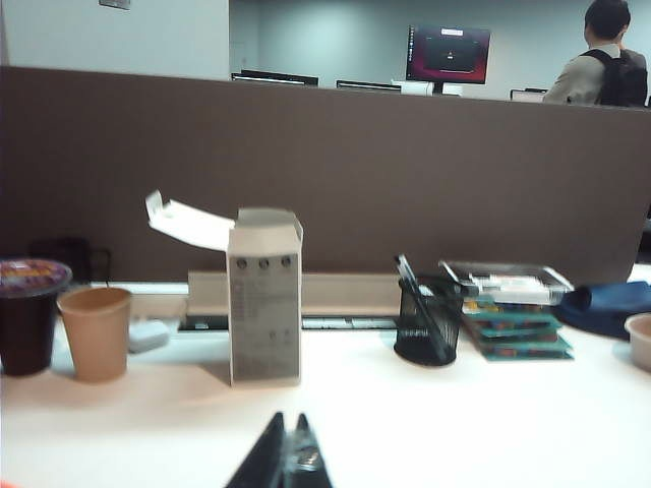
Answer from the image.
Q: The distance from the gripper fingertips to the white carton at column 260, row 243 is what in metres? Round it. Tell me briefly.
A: Distance is 0.39 meters.
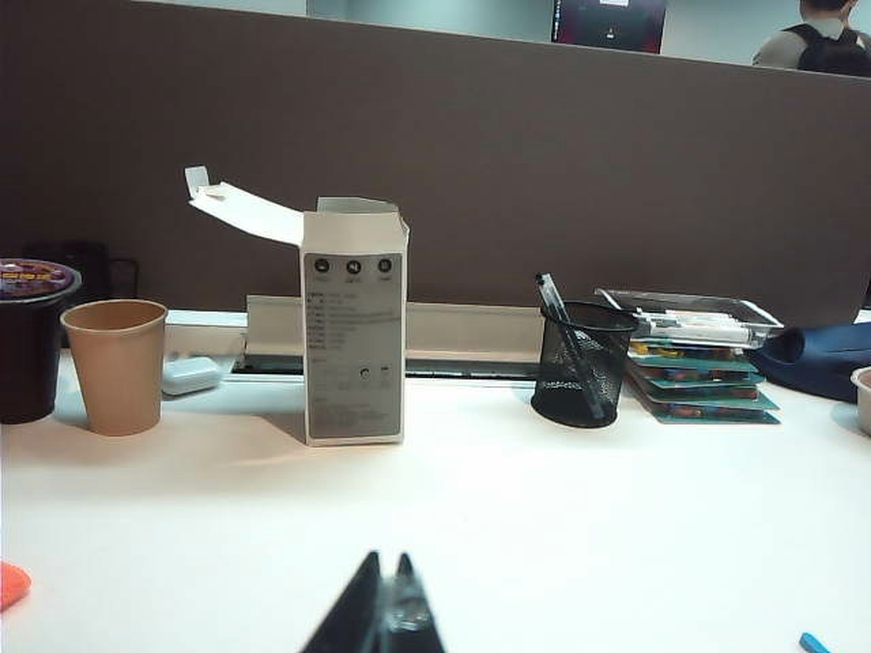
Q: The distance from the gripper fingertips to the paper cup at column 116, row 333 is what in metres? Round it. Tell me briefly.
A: Distance is 0.44 meters.
